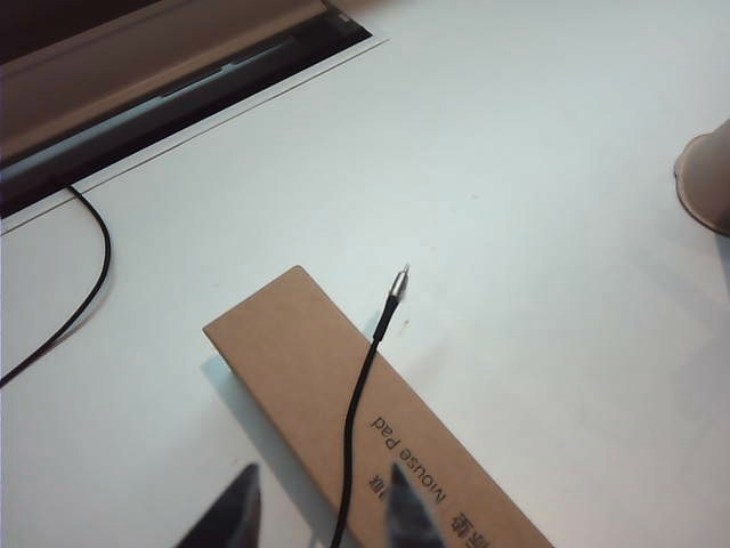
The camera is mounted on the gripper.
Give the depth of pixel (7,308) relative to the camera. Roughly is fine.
Close to 37 centimeters.

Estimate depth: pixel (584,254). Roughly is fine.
Its depth is about 39 centimeters.

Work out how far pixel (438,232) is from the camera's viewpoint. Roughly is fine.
Estimated at 41 centimeters.

